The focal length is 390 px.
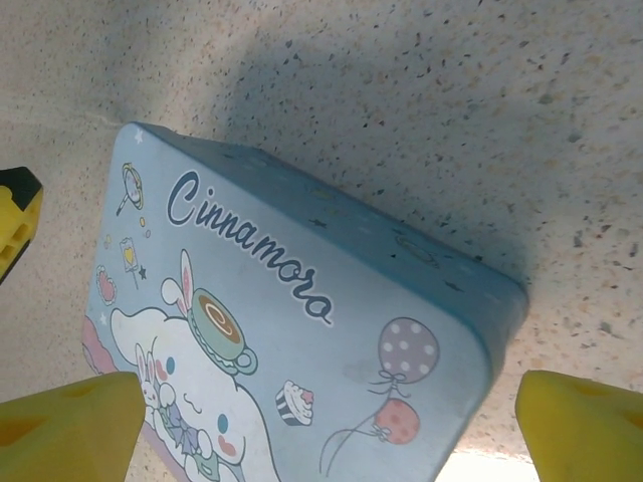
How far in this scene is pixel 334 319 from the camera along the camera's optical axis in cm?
11.0

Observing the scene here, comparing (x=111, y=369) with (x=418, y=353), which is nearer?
(x=418, y=353)

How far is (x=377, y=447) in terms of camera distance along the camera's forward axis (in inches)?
4.15

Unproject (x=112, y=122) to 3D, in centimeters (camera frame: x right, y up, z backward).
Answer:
(-17.0, 9.9, -31.4)

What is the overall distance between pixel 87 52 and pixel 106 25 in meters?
0.04

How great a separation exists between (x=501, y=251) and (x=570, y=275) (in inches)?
0.97

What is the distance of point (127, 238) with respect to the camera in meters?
0.17

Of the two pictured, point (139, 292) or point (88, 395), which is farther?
point (139, 292)

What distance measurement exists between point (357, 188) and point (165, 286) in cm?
9.6

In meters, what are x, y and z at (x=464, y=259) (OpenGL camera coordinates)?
(0.055, -0.006, -0.152)

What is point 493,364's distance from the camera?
91mm

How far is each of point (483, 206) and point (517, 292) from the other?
0.04m

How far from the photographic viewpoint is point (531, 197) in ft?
0.48

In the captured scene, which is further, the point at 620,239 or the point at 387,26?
the point at 387,26

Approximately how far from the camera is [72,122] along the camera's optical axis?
352 mm

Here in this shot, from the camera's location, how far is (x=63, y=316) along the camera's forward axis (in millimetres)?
393

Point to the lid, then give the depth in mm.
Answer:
[302, 302], 116 mm

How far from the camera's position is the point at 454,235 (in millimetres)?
164
